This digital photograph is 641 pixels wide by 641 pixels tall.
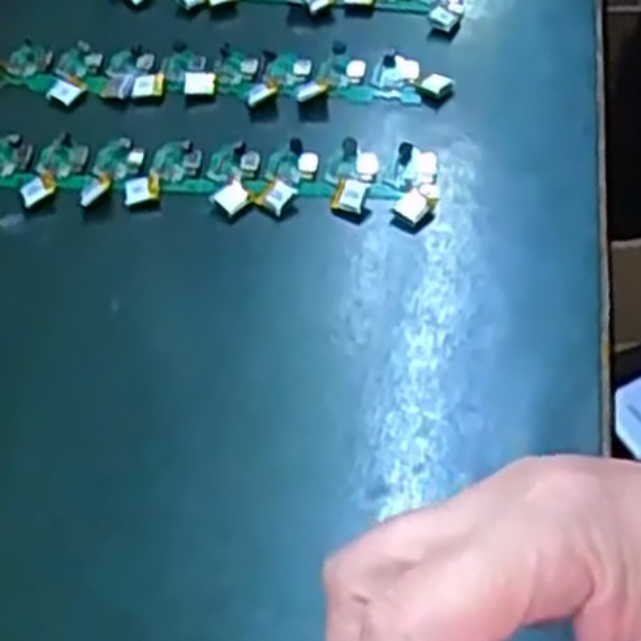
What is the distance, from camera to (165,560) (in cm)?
38.3

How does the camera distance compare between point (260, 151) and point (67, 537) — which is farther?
point (260, 151)

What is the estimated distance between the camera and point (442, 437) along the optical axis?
1.322 feet

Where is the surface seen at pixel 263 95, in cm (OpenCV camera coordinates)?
(-2.9, -11.4, 53.6)

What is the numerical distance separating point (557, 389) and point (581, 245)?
0.077 m

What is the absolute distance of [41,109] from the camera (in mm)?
551

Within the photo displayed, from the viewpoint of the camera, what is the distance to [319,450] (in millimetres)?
404

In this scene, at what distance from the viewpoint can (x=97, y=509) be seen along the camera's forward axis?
1.308 ft

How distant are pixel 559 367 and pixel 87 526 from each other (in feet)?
0.629

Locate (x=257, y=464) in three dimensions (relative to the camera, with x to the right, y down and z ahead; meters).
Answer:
(-0.024, 0.054, 0.400)

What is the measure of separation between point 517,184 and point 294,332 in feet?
0.423

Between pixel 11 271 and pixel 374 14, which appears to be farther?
pixel 374 14

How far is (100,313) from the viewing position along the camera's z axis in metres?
0.458

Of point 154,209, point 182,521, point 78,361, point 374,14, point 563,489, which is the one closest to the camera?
point 563,489

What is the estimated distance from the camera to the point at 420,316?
0.443 meters

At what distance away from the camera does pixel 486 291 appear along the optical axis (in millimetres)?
448

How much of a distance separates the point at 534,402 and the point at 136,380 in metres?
0.159

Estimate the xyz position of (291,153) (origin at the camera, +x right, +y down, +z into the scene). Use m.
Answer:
(-0.014, -0.080, 0.507)

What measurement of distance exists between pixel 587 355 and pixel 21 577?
0.231m

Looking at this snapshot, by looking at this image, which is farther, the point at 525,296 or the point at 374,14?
the point at 374,14

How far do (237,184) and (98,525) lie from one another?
0.582ft

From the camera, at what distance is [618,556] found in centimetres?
22.0

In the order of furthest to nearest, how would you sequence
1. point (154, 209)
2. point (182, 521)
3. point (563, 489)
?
point (154, 209)
point (182, 521)
point (563, 489)
